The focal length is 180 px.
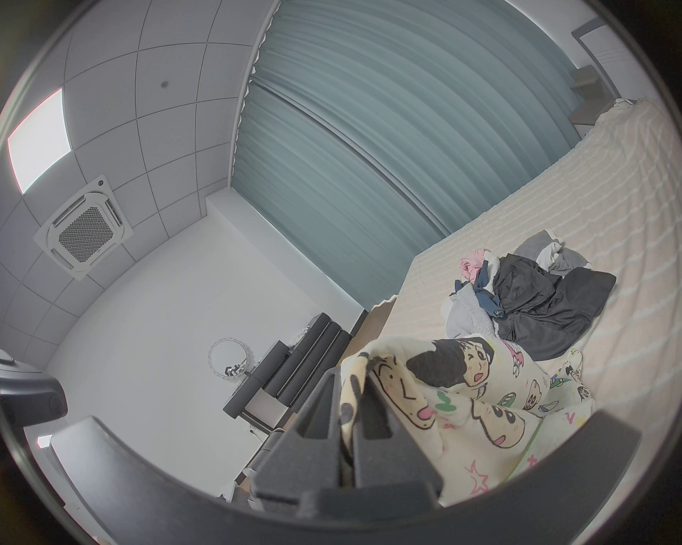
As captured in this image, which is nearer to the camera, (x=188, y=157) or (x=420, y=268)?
(x=420, y=268)

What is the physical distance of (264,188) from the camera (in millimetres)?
2187

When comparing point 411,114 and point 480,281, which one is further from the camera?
point 411,114

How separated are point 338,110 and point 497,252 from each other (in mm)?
1524

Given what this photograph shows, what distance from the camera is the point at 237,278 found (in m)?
2.393

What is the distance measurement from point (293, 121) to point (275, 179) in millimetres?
734

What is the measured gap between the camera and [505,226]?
686mm

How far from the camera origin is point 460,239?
1031 mm

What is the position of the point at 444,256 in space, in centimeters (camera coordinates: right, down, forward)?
(64.8, -10.1, 106.1)

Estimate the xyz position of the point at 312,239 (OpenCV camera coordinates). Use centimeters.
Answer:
(-37.3, -43.3, 234.8)

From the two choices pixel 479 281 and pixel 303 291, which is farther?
pixel 303 291

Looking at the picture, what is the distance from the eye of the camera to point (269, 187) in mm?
2144

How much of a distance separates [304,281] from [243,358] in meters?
1.276

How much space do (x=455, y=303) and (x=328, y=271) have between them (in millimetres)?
2087

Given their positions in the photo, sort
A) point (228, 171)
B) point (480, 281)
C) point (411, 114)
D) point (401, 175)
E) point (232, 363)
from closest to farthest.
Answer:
point (480, 281)
point (411, 114)
point (401, 175)
point (232, 363)
point (228, 171)

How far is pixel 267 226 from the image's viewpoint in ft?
8.245

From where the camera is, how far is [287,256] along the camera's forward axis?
8.133 ft

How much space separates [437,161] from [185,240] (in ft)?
10.617

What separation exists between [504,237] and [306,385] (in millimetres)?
2230

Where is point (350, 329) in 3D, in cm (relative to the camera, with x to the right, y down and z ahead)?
(12.7, 78.2, 249.2)

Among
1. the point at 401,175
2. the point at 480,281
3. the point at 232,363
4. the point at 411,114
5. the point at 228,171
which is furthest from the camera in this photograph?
the point at 228,171

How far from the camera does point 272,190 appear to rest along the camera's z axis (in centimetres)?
213.3

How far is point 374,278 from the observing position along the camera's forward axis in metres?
2.276
